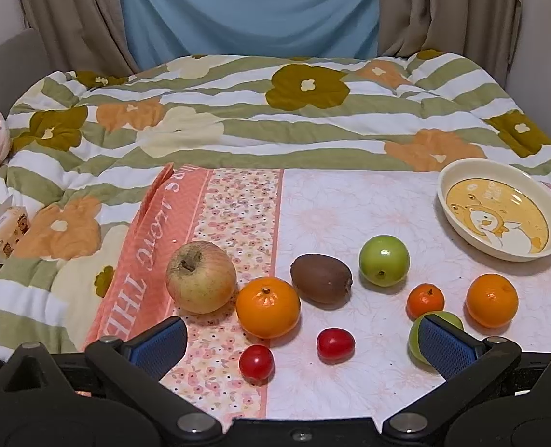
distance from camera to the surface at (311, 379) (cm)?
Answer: In this image, the depth of the surface at (311, 379) is roughly 31.0 centimetres.
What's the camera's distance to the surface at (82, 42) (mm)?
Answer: The depth of the surface at (82, 42) is 1300 millimetres.
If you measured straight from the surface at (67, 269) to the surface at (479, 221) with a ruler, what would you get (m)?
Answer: The surface at (67, 269) and the surface at (479, 221) sit about 0.759 metres from each other.
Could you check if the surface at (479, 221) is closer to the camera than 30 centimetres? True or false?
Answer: False.
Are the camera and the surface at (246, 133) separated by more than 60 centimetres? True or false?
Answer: True.
